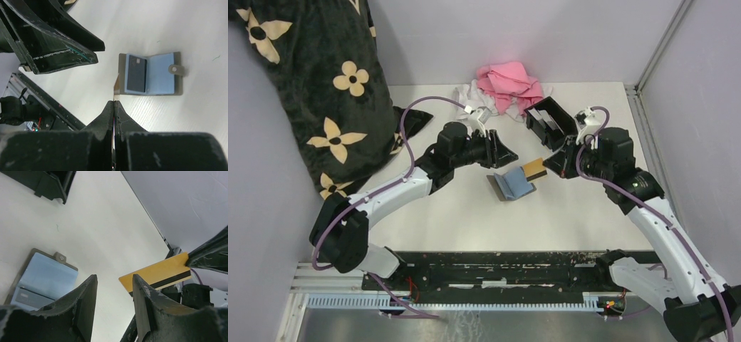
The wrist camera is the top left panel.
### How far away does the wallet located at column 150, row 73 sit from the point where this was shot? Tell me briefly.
Somewhere near 382 millimeters.

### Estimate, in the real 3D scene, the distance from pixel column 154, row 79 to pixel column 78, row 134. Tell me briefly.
approx 354 millimeters

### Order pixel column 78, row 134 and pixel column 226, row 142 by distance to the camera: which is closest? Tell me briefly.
Pixel column 78, row 134, it seems.

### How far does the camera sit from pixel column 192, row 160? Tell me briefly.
Estimated at 30 millimeters.

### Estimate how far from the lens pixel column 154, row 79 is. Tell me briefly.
Depth: 370 millimeters.

